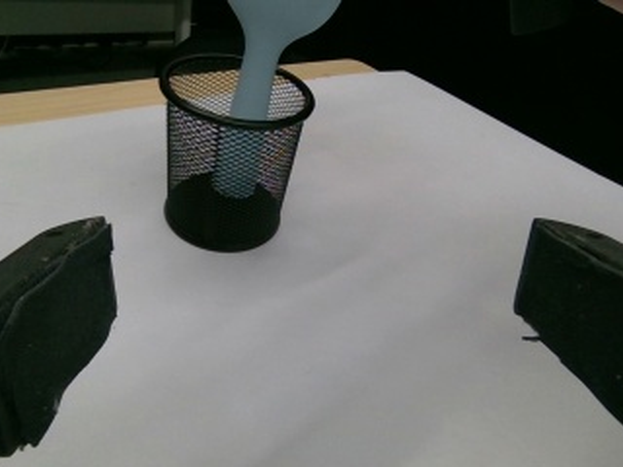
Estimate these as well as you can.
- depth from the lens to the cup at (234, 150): 22.8 centimeters
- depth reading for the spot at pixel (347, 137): 44.4 centimeters
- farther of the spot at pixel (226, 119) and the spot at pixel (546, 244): The spot at pixel (226, 119)
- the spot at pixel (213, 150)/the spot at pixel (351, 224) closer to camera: The spot at pixel (213, 150)
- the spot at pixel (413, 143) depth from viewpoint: 46.8 centimeters
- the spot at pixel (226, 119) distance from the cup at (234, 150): 1.9 centimeters
